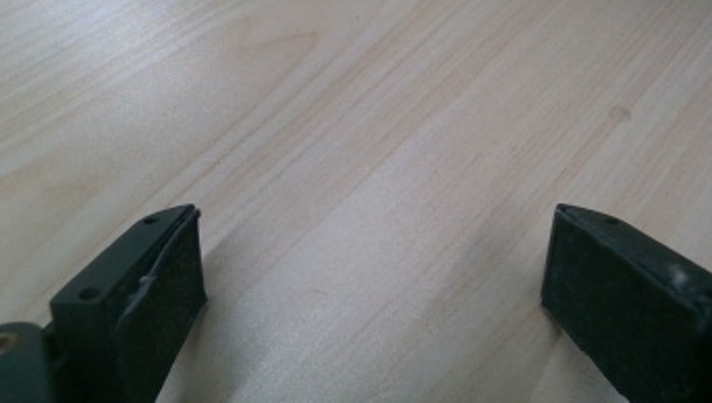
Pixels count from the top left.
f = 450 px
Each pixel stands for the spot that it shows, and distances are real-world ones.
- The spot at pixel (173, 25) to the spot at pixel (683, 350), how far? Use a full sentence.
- The estimated distance from the spot at pixel (683, 350) to the spot at pixel (173, 25) is 0.155 meters.
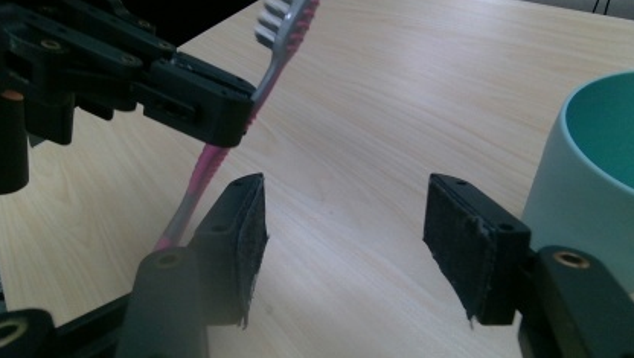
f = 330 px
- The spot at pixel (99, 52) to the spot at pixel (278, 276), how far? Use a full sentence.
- The estimated distance from the spot at pixel (278, 276) to the spot at pixel (99, 52) is 0.176 meters.
